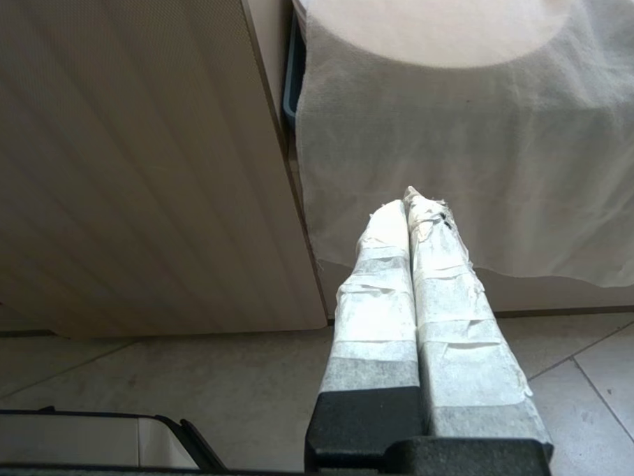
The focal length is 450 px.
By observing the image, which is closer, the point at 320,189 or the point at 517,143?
the point at 517,143

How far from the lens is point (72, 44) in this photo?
283 mm

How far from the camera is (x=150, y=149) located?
362 mm

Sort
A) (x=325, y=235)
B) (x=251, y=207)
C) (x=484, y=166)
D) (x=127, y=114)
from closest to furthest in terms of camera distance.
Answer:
1. (x=127, y=114)
2. (x=484, y=166)
3. (x=251, y=207)
4. (x=325, y=235)

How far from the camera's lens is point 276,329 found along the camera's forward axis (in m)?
0.69

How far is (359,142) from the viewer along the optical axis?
36.9cm

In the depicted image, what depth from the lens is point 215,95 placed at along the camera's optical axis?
1.025ft

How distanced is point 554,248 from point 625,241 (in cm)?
7.4

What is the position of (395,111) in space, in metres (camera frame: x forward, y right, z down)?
(0.346, 0.062, -0.099)

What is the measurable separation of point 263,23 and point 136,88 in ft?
0.31

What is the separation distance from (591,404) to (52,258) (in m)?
0.72

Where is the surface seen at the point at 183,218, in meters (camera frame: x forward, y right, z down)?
(0.442, -0.124, -0.019)

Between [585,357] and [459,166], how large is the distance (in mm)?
448

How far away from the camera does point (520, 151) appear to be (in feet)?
1.18

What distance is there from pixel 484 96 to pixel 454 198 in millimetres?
110

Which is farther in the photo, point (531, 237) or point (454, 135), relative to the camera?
point (531, 237)

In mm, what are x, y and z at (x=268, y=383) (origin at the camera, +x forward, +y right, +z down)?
(701, -72, 222)

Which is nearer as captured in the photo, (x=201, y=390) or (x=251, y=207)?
(x=251, y=207)

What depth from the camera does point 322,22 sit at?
351 mm

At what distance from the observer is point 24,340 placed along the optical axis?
79.2 centimetres

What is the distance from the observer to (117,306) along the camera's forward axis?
630 millimetres

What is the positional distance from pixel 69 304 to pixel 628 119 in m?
0.67

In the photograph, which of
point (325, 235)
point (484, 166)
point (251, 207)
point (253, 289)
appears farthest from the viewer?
point (253, 289)
